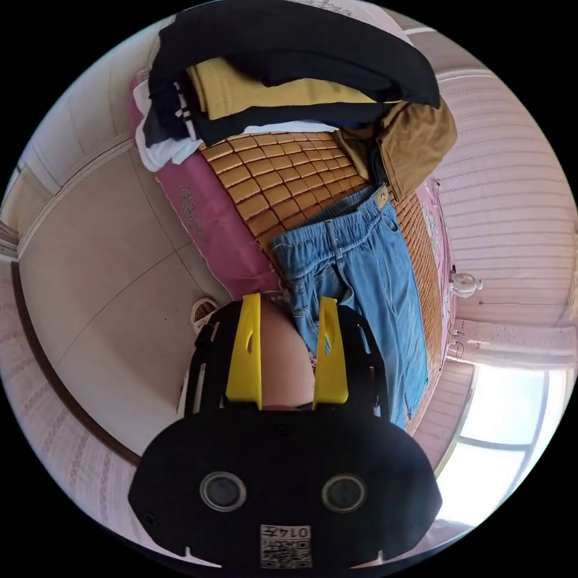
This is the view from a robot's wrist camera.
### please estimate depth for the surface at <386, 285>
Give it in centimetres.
About 30 centimetres.

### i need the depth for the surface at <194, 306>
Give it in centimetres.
About 51 centimetres.

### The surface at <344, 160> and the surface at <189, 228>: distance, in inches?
About 13 inches.

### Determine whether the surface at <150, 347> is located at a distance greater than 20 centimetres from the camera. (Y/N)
Y.

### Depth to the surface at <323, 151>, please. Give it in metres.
About 0.23 metres.

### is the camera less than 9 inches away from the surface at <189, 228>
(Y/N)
N.

